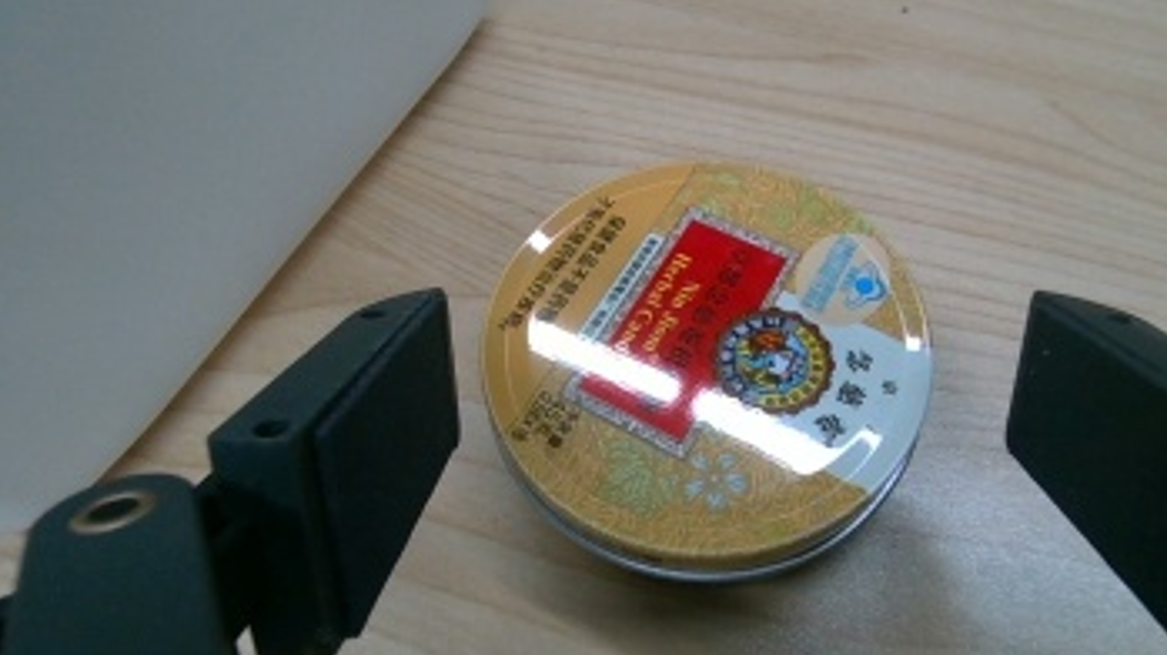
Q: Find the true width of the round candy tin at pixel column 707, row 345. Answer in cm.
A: roughly 6.6 cm
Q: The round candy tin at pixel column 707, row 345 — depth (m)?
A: roughly 0.111 m
